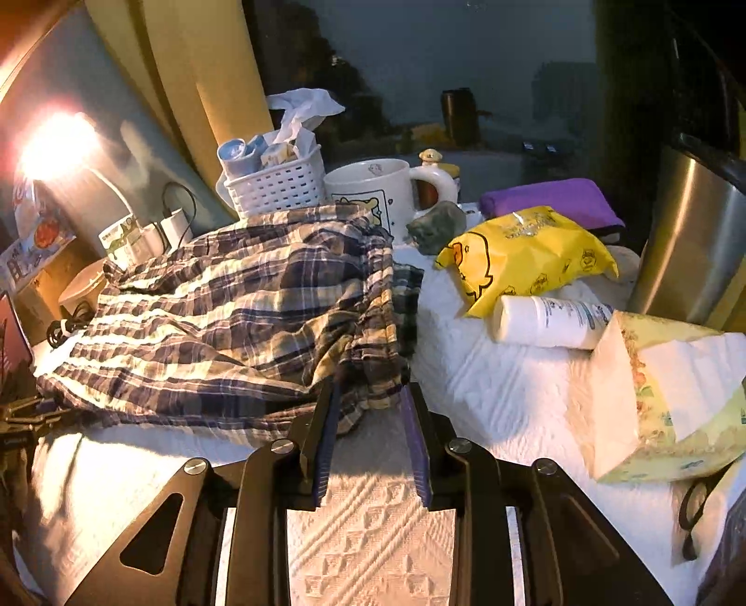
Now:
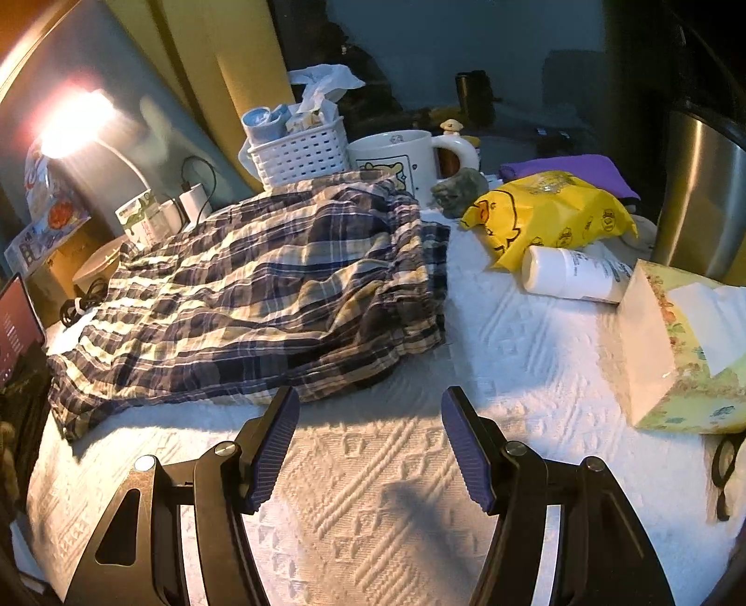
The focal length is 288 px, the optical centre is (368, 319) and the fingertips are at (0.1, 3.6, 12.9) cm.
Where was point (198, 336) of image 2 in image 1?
[187, 365]
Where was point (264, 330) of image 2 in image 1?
[246, 370]
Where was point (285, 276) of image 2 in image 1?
[259, 322]
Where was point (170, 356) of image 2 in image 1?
[160, 378]
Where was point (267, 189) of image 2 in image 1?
[243, 219]
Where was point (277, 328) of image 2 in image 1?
[257, 371]
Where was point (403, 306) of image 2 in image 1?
[369, 365]
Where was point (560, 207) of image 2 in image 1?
[536, 252]
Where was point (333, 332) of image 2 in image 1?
[310, 388]
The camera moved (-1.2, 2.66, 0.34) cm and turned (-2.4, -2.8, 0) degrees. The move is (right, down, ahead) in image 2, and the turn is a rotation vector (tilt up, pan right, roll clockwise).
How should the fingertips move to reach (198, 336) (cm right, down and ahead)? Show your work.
In image 1: (187, 365)
Lens distortion: too large to triangulate
Estimated depth ≈ 18.4 cm
Right of the camera ≈ -12.4 cm
Down from the camera ≈ 1.3 cm
Offset = (right, down, depth) - fingertips = (-12.4, 1.3, 18.4) - (0.1, 3.6, 12.9) = (-12.5, -2.3, 5.5) cm
Would the fingertips close on that exact spot? no
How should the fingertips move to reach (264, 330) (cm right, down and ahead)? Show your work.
In image 1: (246, 370)
Lens distortion: too large to triangulate
Estimated depth ≈ 17.1 cm
Right of the camera ≈ -6.5 cm
Down from the camera ≈ 0.7 cm
Offset = (right, down, depth) - fingertips = (-6.5, 0.7, 17.1) - (0.1, 3.6, 12.9) = (-6.6, -2.9, 4.2) cm
Would the fingertips close on that exact spot? no
